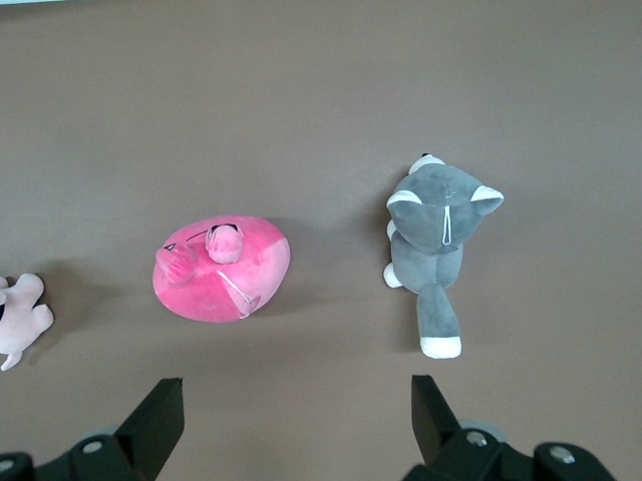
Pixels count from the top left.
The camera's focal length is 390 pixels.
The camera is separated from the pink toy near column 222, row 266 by 47.0 cm.
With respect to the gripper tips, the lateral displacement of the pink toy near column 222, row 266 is 10.9 cm to the left.
